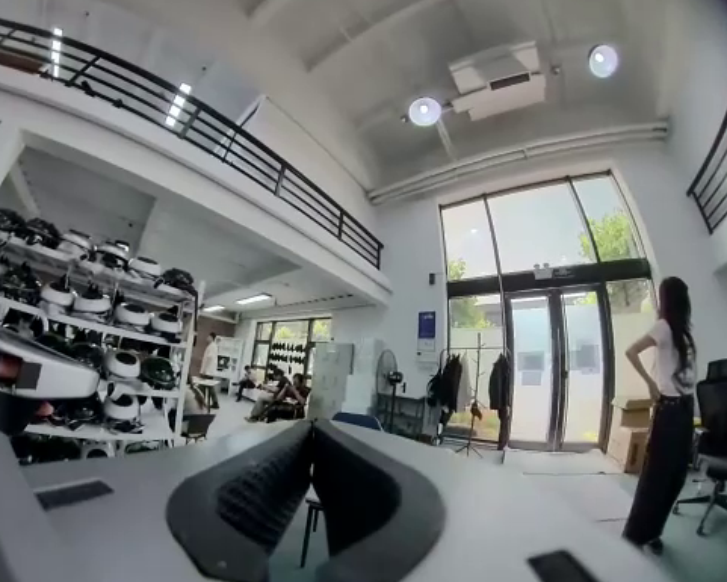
I want to know how far point 160,238 is from point 254,114. (in m) Digits only. -> 2.31
I want to know how far point 411,287 is from point 160,410. (in m) Digits only. -> 4.33
I want to know how far point 487,428 is from point 423,331. (in m) Digits only. -> 1.91
Give me the range from the camera to point 487,428. (in m) Digits only. -> 3.16
Where along the depth axis is point 160,410, counting from the camera, in m? Digits only. -> 1.59
